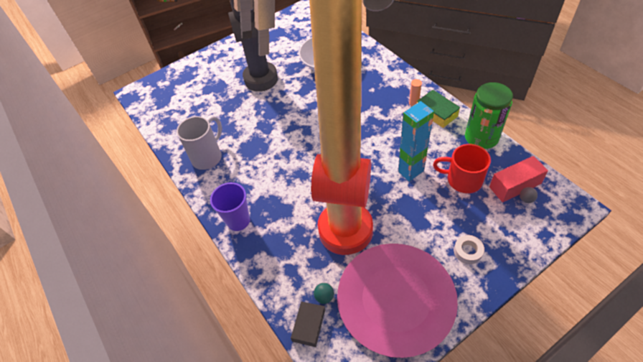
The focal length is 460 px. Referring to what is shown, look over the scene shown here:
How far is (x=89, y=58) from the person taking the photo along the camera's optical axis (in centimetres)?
242.6

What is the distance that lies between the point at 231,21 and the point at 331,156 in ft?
1.785

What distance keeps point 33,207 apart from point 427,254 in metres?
0.723

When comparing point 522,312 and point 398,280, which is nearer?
point 398,280

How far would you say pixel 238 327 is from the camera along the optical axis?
168.1cm

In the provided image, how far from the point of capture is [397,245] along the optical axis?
0.929 m

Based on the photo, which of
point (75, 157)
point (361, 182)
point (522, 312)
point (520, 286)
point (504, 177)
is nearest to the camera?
point (75, 157)

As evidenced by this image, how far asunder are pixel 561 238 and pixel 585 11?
175.6 centimetres

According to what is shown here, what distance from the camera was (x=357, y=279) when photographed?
897 millimetres

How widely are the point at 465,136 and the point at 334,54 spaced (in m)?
0.589

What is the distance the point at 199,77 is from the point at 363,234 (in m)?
0.710

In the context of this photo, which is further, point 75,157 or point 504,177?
point 504,177

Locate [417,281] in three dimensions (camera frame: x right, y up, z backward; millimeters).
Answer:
(187, -197, -890)

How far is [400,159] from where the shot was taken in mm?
1011

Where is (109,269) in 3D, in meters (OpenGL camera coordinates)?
(-0.196, -0.082, -0.422)

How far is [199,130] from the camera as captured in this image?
43.34 inches

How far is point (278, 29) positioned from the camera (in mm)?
1415

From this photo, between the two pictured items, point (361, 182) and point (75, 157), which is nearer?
point (75, 157)

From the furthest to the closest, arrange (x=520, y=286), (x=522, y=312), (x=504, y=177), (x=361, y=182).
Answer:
(x=522, y=312)
(x=504, y=177)
(x=520, y=286)
(x=361, y=182)

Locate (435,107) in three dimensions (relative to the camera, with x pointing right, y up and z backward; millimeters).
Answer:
(279, 180, -1120)

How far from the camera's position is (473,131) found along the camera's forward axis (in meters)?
1.044

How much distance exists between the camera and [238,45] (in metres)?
1.383

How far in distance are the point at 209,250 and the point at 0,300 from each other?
84.4cm
